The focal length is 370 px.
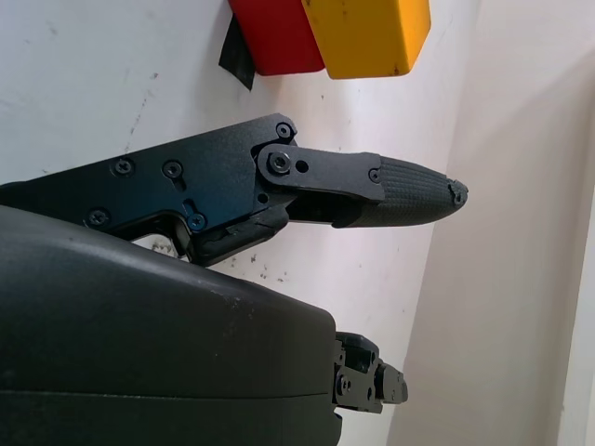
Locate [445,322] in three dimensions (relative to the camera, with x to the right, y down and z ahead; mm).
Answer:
(255, 180, 660)

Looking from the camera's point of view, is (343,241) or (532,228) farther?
(532,228)

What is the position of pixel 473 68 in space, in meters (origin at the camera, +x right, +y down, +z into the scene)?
(0.357, -0.331, 0.771)

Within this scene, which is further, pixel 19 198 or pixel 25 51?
pixel 25 51

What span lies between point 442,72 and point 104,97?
1.864 feet

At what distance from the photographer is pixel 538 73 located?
72.4 cm

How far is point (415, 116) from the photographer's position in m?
0.501

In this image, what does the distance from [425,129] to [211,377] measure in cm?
55.7

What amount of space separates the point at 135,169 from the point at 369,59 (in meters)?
0.153

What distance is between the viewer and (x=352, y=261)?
396 millimetres

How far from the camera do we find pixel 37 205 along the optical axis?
66 millimetres

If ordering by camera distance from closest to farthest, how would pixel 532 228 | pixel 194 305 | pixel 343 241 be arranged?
pixel 194 305, pixel 343 241, pixel 532 228

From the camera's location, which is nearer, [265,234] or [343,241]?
[265,234]

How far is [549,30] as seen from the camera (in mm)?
738

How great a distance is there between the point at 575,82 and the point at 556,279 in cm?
38.9

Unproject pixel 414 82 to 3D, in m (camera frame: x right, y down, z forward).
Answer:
(0.143, -0.186, 0.478)

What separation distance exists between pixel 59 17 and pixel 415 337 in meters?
0.679

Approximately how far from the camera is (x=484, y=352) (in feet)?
2.037

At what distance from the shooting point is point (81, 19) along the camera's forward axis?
0.140 metres

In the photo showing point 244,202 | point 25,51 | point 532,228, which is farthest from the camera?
point 532,228

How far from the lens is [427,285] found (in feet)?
2.263

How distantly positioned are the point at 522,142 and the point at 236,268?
682mm

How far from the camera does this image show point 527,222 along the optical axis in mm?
657
